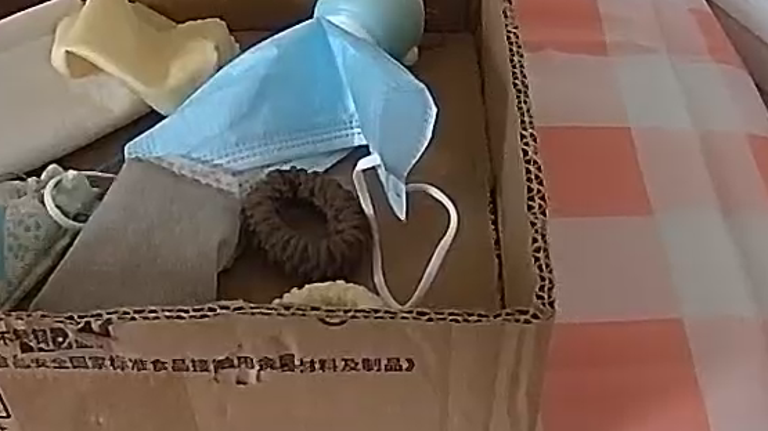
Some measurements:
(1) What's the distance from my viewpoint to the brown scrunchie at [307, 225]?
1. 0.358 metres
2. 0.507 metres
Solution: 1
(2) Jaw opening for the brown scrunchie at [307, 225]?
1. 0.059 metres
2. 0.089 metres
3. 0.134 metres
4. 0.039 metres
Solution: 4
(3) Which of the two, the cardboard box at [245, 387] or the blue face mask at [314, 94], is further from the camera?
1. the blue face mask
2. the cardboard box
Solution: 1
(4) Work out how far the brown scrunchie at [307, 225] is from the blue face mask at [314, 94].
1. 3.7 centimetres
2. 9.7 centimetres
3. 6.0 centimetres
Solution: 3
